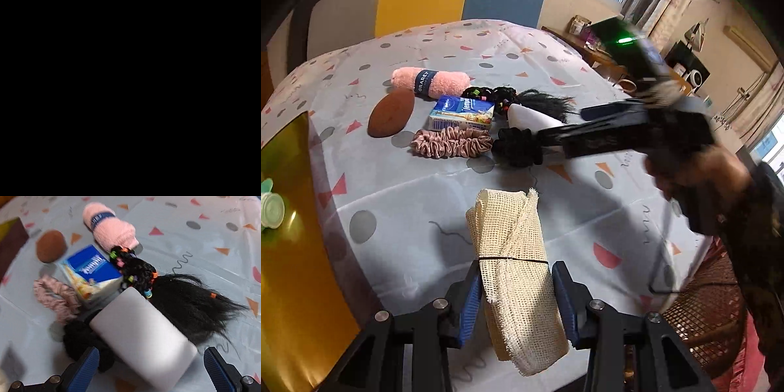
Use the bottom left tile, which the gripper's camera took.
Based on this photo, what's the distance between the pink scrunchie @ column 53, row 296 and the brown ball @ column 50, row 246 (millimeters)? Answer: 71 millimeters
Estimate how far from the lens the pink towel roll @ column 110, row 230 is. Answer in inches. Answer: 7.1 inches
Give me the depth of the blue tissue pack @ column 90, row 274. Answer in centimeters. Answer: 15.7 centimeters
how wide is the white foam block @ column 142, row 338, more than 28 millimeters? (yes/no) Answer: yes
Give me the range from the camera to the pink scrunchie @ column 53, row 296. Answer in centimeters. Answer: 15.3 centimeters
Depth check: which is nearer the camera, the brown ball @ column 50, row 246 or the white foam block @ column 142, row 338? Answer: the white foam block
